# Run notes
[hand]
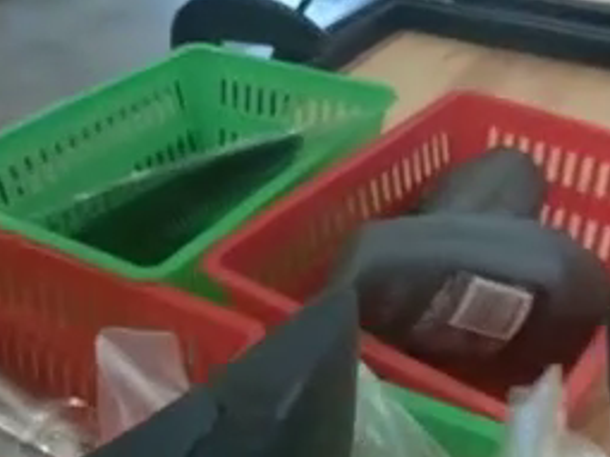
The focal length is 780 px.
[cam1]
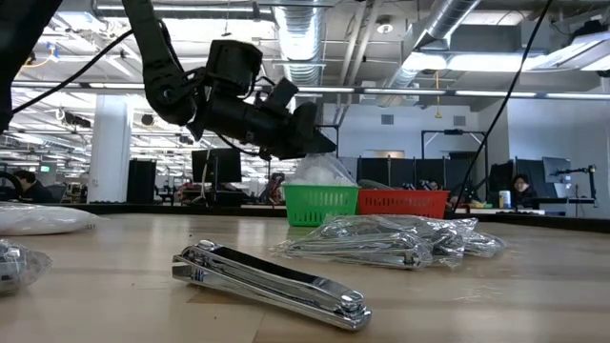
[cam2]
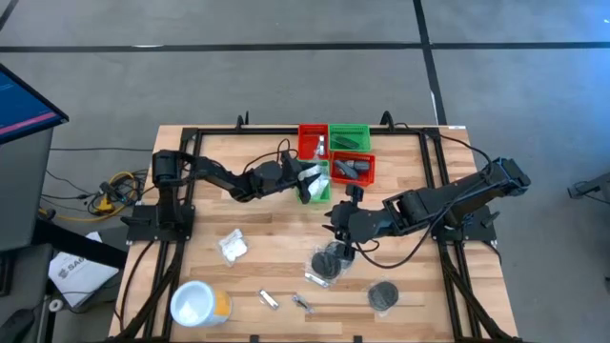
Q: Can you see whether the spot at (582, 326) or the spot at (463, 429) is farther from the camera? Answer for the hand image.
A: The spot at (582, 326).
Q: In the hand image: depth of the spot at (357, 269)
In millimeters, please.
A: About 200 millimeters.
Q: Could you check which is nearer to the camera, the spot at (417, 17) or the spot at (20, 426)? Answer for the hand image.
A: The spot at (20, 426).
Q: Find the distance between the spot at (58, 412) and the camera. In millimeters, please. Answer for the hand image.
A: About 248 millimeters.
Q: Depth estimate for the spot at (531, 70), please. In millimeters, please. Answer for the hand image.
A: About 474 millimeters.
